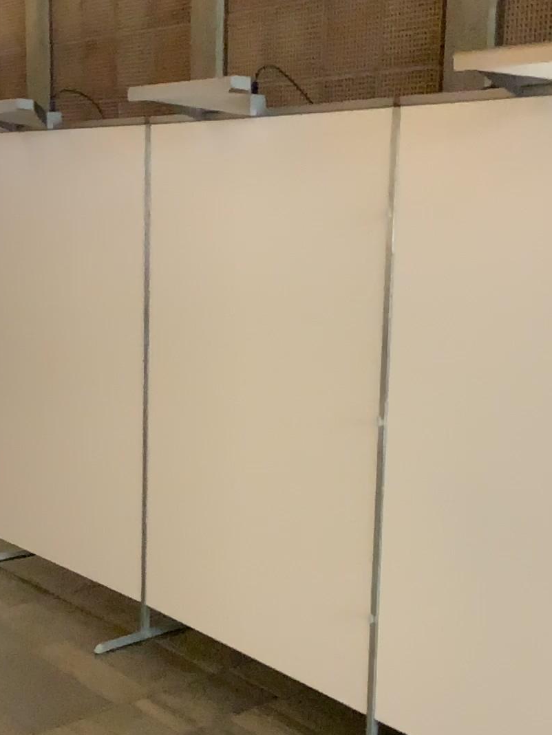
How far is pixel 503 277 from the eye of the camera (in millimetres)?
2792

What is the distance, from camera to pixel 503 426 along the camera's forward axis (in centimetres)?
282

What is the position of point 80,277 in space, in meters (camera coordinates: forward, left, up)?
(4.36, 0.77, 0.36)

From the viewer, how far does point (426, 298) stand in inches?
118

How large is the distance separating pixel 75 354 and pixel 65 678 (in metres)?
1.29

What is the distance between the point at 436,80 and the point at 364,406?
978 mm

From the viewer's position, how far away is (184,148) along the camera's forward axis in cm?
382

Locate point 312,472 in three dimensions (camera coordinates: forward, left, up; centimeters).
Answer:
(339, -11, -33)

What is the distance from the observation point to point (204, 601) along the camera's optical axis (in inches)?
153

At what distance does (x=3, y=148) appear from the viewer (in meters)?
4.79

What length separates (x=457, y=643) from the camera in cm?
299

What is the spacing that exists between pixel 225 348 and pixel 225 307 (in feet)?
0.45

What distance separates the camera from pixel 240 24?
12.8 feet

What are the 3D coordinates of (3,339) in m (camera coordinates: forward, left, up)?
(4.93, 1.21, 0.13)

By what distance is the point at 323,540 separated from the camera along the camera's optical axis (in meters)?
3.38

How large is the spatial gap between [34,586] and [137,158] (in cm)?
192
